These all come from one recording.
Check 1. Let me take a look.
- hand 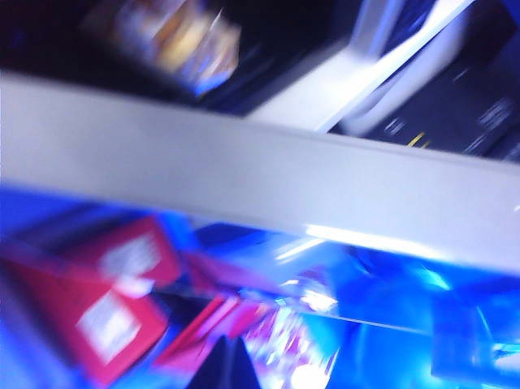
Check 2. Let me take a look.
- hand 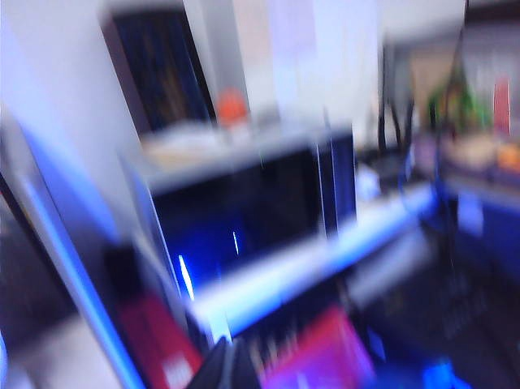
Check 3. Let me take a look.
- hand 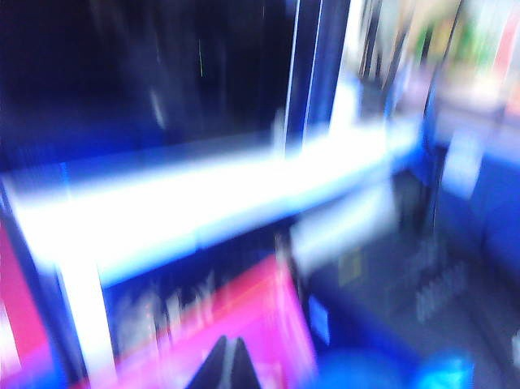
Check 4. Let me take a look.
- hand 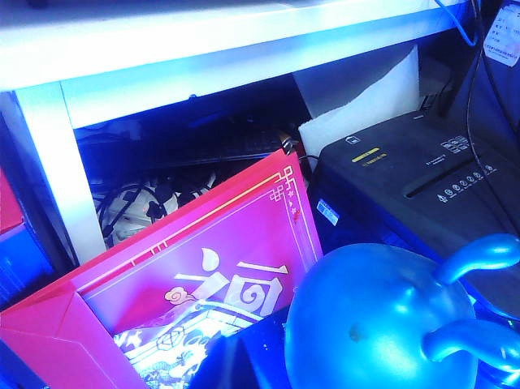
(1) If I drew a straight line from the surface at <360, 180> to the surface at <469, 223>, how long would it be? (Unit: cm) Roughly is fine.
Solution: 17
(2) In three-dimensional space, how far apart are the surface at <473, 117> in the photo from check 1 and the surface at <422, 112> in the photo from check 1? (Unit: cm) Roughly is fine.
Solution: 10
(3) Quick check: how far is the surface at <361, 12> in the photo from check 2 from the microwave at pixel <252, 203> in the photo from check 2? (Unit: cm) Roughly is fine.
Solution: 94
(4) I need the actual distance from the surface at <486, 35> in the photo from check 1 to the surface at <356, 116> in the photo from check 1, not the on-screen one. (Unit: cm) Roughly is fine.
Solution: 31
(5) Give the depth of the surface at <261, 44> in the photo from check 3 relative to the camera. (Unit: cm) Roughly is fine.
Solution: 49
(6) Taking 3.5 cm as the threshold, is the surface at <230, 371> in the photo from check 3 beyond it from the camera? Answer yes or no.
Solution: Yes.
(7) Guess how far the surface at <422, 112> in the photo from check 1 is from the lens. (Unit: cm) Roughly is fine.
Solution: 73
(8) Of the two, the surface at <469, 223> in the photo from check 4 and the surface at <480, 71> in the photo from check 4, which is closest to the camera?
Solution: surface at <469, 223> in the photo from check 4
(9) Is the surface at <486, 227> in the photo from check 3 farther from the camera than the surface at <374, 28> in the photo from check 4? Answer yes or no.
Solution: Yes.
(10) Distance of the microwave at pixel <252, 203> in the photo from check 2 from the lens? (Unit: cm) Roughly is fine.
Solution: 72
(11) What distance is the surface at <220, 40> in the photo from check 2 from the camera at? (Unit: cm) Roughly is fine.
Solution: 115
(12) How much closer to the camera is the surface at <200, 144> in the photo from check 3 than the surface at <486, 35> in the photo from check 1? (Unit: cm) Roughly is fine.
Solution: 24
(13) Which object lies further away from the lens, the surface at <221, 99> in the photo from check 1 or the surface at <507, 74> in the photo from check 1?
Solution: surface at <507, 74> in the photo from check 1
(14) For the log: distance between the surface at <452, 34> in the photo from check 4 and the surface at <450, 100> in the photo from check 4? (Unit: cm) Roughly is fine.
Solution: 13
